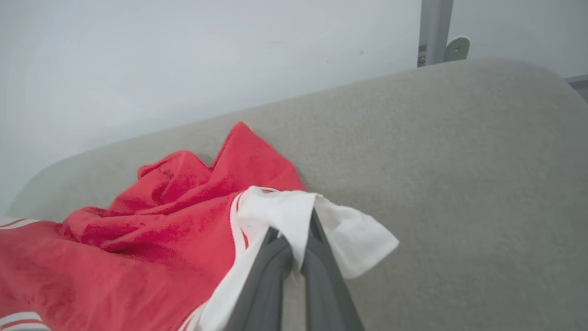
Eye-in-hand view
Question: Length of the straight line joining point (446, 136) and the metal post at (433, 27)?
(A) 327 mm
(B) 473 mm
Answer: (A) 327 mm

Question: Length of the straight line joining point (234, 64) and point (207, 66)?
(A) 58 mm
(B) 122 mm
Answer: (A) 58 mm

Question: Length of the straight line joining point (222, 13) and point (402, 138)?
(A) 372 mm
(B) 731 mm
Answer: (A) 372 mm

